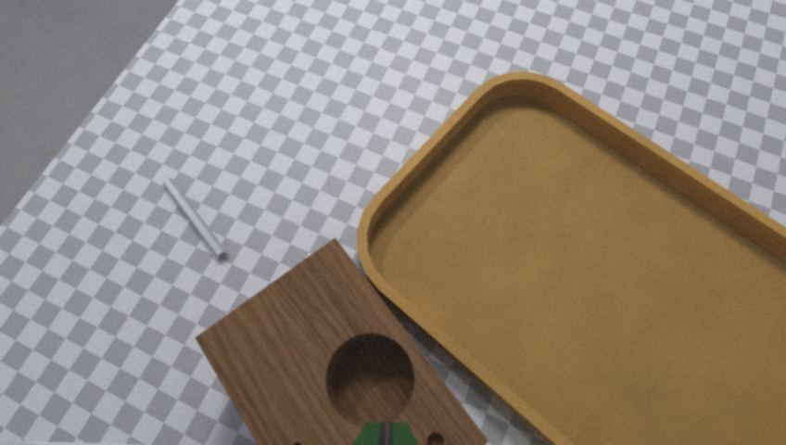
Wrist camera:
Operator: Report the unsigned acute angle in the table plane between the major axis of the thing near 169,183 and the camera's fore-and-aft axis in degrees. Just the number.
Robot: 37
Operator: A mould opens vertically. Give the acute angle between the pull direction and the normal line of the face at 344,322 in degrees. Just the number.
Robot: 0
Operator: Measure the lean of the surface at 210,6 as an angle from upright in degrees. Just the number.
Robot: 90
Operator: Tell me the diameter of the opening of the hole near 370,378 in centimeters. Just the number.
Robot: 3.8
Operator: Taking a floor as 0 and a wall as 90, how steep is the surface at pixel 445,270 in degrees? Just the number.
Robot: 0
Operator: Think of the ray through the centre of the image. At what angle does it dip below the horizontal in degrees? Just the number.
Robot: 71
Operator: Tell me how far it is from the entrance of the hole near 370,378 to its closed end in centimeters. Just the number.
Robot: 2.2
